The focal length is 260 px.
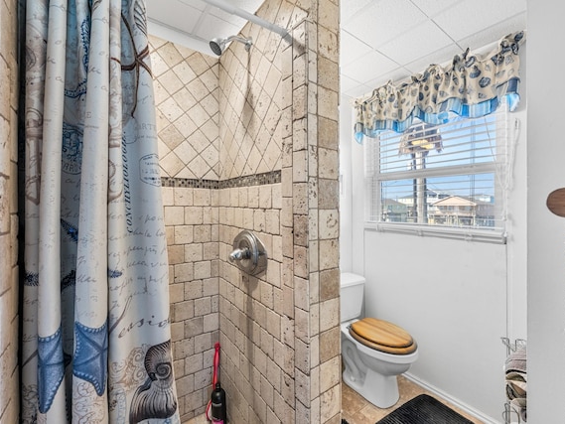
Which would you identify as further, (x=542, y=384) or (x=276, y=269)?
(x=276, y=269)

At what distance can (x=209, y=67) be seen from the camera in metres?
1.52

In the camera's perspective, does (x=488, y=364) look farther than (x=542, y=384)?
Yes

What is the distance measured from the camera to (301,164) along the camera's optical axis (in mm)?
934

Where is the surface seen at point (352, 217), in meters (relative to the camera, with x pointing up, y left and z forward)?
(-0.06, -0.62, 2.41)

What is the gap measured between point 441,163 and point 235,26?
1596 millimetres

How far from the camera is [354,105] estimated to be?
2.28 m

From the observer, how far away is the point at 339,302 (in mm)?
1023

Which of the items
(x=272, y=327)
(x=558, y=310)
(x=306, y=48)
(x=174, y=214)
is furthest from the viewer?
(x=174, y=214)

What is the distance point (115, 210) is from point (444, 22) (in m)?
1.80

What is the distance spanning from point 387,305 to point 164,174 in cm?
193

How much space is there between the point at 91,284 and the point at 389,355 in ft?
5.64

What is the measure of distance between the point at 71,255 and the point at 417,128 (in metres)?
2.23

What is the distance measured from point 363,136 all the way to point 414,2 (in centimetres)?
110

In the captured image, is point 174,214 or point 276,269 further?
point 174,214

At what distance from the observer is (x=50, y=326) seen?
0.49m

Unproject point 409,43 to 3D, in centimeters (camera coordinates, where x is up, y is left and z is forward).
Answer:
(100, -75, 159)

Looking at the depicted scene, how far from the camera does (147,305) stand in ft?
2.04

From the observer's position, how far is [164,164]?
4.44 ft

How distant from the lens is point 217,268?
1.55m

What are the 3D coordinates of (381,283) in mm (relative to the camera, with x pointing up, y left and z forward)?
(-591, -809, 2190)

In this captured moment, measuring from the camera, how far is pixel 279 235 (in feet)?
3.46

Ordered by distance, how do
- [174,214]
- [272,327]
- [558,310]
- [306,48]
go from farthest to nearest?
[174,214] > [272,327] > [306,48] > [558,310]
